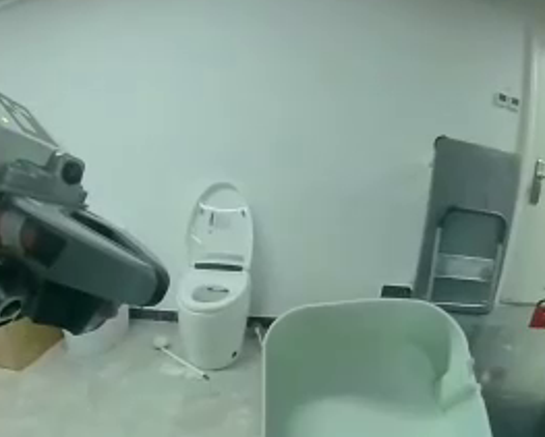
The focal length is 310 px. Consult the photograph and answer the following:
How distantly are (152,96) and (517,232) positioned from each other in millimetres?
2659

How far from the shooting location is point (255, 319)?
6.853 feet

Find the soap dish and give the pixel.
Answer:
(367, 386)

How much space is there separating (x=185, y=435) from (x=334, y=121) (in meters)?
1.926

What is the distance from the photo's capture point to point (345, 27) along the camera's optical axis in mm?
1904

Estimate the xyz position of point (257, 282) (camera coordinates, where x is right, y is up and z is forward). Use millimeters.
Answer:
(-98, -428, 2075)

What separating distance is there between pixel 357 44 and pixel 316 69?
317mm

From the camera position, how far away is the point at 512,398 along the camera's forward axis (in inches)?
10.09

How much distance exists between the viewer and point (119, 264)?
0.169 m

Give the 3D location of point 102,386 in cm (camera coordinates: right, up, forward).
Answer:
(-91.5, -85.0, 136.8)

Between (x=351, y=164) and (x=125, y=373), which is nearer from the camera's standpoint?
(x=125, y=373)

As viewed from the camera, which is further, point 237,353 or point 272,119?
point 272,119

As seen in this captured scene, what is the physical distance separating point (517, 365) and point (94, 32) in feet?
8.494

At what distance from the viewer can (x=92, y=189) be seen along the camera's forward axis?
197.4 centimetres

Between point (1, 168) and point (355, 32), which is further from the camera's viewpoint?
point (355, 32)

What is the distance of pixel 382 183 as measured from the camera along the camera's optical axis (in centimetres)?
201.8

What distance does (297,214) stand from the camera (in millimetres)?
2027

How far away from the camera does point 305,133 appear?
6.482 feet
